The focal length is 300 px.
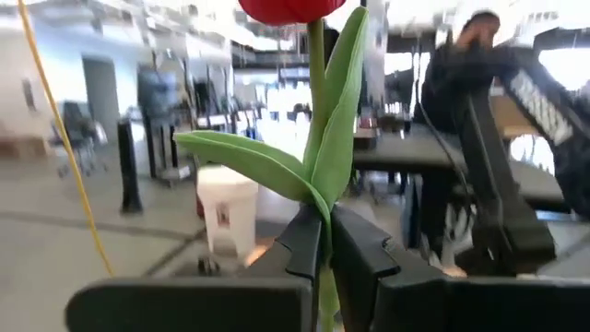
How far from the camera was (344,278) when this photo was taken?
8.5 cm

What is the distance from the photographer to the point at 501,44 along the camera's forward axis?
1.219 feet

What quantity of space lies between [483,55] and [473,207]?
201 mm

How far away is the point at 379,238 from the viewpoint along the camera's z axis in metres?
0.076

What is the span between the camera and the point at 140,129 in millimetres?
3739

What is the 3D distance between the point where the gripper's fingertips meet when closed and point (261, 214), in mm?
2982

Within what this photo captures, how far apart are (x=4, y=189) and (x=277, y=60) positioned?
168.95 inches

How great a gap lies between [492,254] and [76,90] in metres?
5.716

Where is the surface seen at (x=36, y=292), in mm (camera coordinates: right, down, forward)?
(-1688, 801, 1910)

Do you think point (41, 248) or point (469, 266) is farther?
point (41, 248)

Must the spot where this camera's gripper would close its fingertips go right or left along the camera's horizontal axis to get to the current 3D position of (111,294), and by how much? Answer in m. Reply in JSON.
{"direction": "left", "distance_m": 0.032}

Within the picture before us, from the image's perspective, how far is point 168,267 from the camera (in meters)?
2.224

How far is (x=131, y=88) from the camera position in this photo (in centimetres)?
490.1

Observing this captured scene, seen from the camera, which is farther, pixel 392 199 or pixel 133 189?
pixel 392 199

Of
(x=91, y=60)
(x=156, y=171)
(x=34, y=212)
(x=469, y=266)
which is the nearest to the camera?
(x=469, y=266)

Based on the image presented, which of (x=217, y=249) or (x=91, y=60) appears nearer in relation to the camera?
(x=217, y=249)

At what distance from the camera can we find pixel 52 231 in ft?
9.068

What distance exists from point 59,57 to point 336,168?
5.838 meters

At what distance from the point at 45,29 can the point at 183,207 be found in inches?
138.92

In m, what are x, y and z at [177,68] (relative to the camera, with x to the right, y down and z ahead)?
(-1.572, -1.313, 3.893)

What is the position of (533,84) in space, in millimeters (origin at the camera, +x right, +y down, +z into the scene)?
(271, -97, 339)

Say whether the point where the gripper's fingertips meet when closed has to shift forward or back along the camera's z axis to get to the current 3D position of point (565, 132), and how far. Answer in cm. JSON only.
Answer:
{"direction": "forward", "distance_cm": 19.5}

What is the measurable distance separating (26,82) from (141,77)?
2573mm

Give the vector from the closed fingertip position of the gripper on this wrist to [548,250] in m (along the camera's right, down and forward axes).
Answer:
(0.277, 0.074, 0.228)

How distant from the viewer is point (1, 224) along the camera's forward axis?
9.394ft

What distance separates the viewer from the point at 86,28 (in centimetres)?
446.2

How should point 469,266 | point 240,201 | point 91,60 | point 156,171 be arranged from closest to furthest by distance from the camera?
point 469,266 < point 240,201 < point 156,171 < point 91,60
